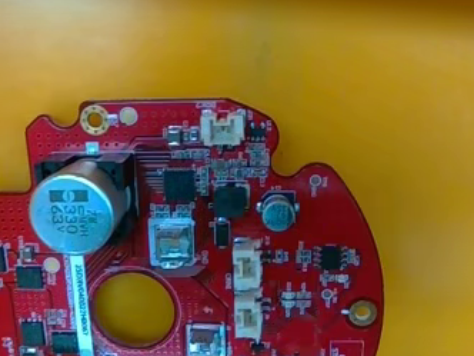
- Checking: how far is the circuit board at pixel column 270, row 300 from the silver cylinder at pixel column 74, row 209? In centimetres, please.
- around 5 cm
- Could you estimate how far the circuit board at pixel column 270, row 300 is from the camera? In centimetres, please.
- around 12 cm
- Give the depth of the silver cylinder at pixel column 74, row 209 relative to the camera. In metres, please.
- around 0.10 m
